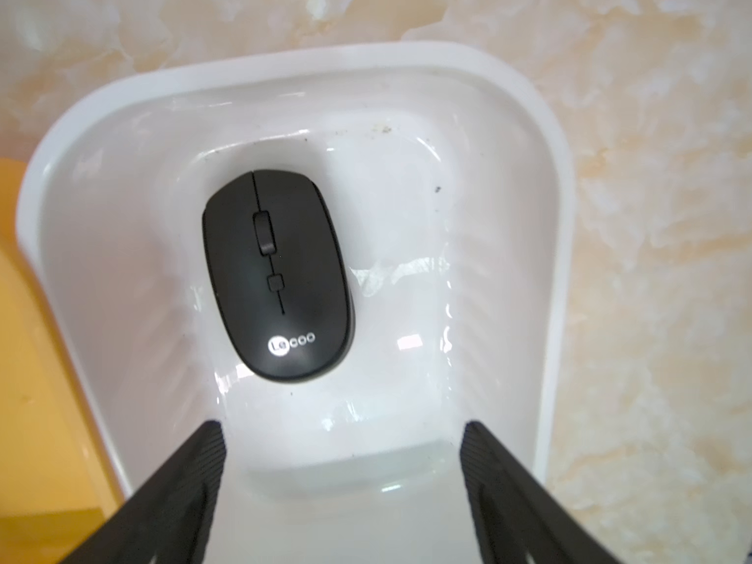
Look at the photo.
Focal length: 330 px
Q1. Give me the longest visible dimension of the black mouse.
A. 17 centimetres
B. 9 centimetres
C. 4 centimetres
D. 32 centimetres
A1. B. 9 centimetres

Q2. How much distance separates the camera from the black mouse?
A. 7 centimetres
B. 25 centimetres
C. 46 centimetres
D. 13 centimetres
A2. D. 13 centimetres

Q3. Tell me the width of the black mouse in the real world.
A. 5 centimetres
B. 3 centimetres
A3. A. 5 centimetres

